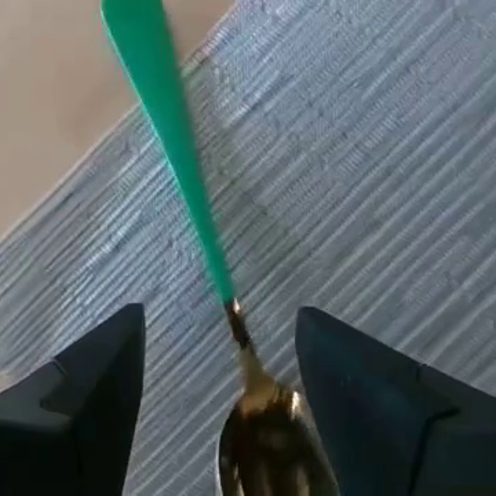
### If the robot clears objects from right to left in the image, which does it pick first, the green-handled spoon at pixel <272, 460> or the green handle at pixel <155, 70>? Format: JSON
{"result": "the green-handled spoon"}

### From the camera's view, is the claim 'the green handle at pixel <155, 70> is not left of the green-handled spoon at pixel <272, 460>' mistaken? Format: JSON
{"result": "yes"}

